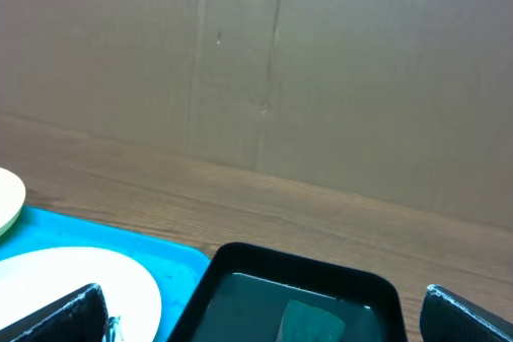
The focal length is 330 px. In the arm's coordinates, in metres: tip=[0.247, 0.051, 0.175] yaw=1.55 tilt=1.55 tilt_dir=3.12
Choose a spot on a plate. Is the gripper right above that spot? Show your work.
Plate: at (15, 285)
Where the gripper would land: below the picture
Error right in the picture ≈ -0.212 m
Error up in the picture ≈ 0.165 m
Picture right, in the arm's axes = (cos(yaw), sin(yaw)) = (cos(1.55), sin(1.55)) = (0.021, 1.000)
Picture up, in the arm's axes = (-sin(yaw), cos(yaw)) = (-1.000, 0.021)
Move = error right × picture right + error up × picture up = -0.212 × (0.021, 1.000) + 0.165 × (-1.000, 0.021) = (-0.169, -0.209) m
Goal = tip + move = (0.247, 0.051) + (-0.169, -0.209) = (0.078, -0.158) m
Distance to move = √((-0.169)² + (-0.209)²) = 0.269 m
Lined up (within 0.02 m)? 0.269 ≥ 0.02, so no
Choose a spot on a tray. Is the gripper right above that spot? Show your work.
Tray: at (257, 277)
Where the gripper would land: below the picture
Error right in the picture ≈ 0.019 m
Error up in the picture ≈ 0.214 m
Picture right, in the arm's axes = (cos(yaw), sin(yaw)) = (cos(1.55), sin(1.55)) = (0.021, 1.000)
Picture up, in the arm's axes = (-sin(yaw), cos(yaw)) = (-1.000, 0.021)
Move = error right × picture right + error up × picture up = 0.019 × (0.021, 1.000) + 0.214 × (-1.000, 0.021) = (-0.214, 0.023) m
Goal = tip + move = (0.247, 0.051) + (-0.214, 0.023) = (0.033, 0.074) m
Distance to move = √((-0.214)² + 0.023²) = 0.215 m
Lined up (within 0.02 m)? 0.215 ≥ 0.02, so no
